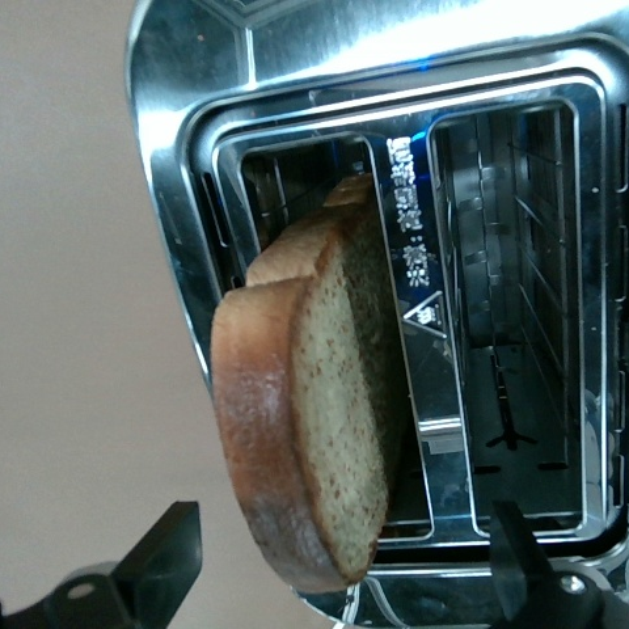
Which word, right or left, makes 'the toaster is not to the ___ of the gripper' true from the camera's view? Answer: Left
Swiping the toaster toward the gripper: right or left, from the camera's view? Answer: Left
